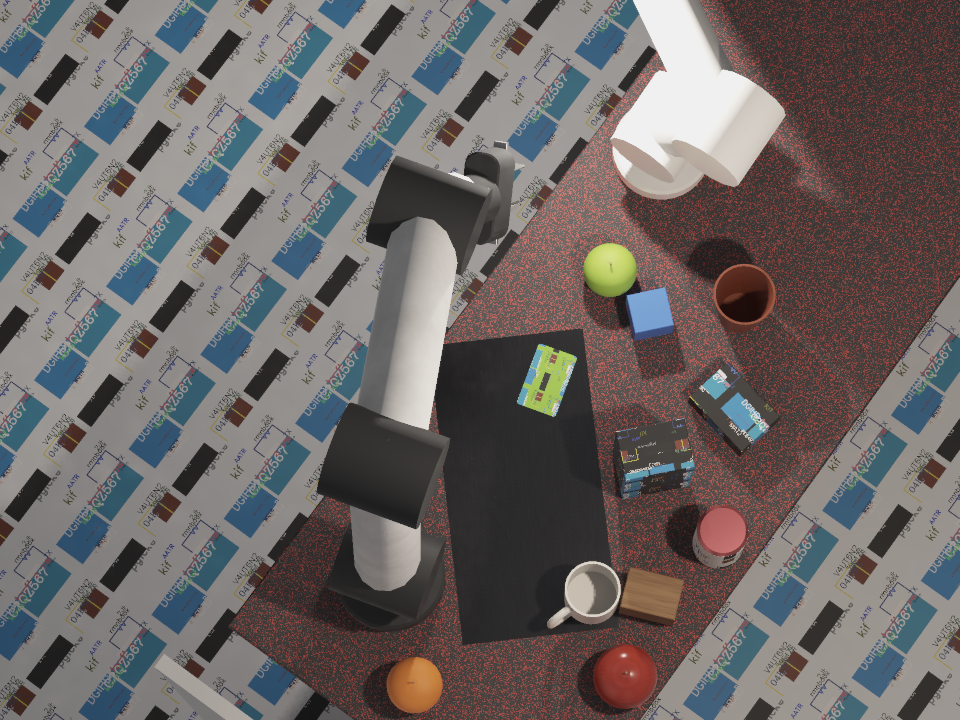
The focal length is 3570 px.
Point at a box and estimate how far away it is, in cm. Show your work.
Pixel: (733, 409)
Opposite edges: (707, 381), (760, 437)
Size in pixels = √((760 - 707)² + (437 - 381)²) = 77 px
Physical size ≈ 10.0 cm
Depth = focal length · physical size / size in pixels = 3570 · 10.0 / 77 = 463.6 cm
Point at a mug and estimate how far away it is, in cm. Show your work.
Pixel: (589, 594)
Opposite edges: (564, 590), (613, 612)
Size in pixels = √((613 - 564)² + (612 - 590)²) = 54 px
Physical size ≈ 6.9 cm
Depth = focal length · physical size / size in pixels = 3570 · 6.9 / 54 = 456.2 cm
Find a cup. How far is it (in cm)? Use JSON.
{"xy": [743, 297], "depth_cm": 471.1}
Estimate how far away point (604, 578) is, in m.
4.641
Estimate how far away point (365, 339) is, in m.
5.334
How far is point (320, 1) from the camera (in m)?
5.435
